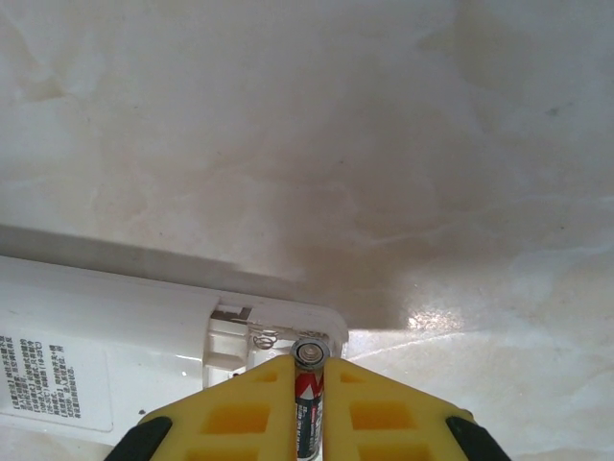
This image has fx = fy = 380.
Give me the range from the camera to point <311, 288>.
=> 0.103 m.
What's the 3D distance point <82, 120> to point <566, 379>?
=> 0.146 m.
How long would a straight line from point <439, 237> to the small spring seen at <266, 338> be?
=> 0.050 m.
